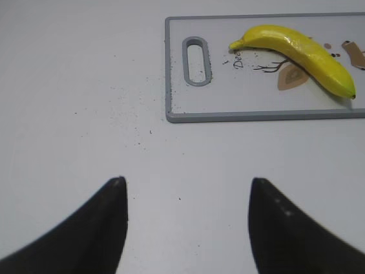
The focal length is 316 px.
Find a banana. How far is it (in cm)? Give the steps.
Location: (301, 52)
Opposite edges: (244, 33), (352, 78)
Apparent size = √((352 − 244)² + (78 − 33)²) = 117 px
True size ≈ 16.2 cm
Depth = focal length × true size / apparent size = 316 × 16.2 / 117 = 43.8 cm
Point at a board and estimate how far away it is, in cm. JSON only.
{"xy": [252, 116], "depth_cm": 41.4}
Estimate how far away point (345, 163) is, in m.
0.370
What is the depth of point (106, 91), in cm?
45.6
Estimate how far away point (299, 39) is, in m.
0.457
